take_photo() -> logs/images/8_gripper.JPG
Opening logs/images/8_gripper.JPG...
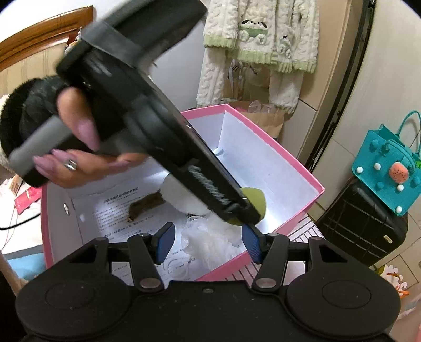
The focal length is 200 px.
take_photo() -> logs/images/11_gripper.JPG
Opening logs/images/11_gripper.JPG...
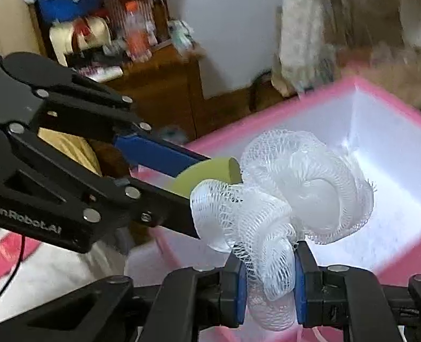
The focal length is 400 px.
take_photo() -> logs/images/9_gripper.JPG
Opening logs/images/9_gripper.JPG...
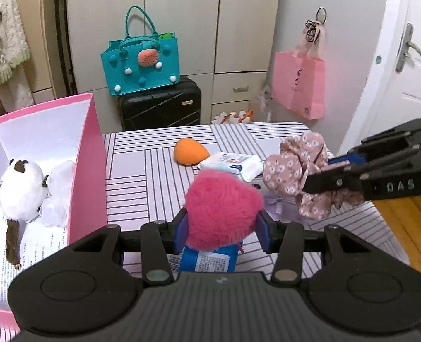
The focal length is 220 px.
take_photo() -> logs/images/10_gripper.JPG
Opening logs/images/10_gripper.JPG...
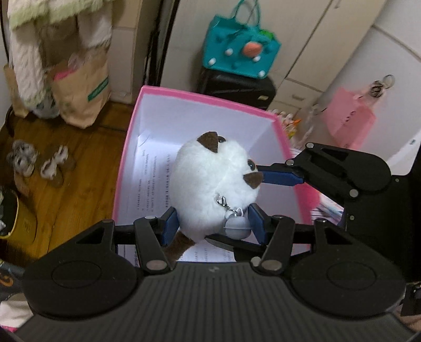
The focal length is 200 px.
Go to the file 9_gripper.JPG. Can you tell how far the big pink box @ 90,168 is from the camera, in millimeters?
206 millimetres
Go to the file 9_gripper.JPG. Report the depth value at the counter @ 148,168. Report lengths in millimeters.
315 millimetres
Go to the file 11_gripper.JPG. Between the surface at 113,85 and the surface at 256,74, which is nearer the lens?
The surface at 113,85
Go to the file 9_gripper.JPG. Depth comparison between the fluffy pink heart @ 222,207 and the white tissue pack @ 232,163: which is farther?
The white tissue pack
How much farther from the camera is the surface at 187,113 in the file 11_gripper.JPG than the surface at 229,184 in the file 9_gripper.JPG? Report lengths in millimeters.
1066 millimetres
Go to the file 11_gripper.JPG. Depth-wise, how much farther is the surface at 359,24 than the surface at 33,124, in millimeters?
1149 millimetres
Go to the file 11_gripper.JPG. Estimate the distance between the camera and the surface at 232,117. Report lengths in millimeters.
1668 millimetres
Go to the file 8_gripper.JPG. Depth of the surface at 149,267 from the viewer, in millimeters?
70 millimetres
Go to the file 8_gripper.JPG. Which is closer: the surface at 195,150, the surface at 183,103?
The surface at 195,150
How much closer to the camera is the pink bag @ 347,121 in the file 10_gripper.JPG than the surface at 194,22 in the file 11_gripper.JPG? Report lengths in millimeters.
574 millimetres
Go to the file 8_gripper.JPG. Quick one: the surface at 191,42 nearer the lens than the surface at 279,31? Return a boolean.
False
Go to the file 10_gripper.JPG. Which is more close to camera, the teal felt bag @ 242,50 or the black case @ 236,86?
The teal felt bag
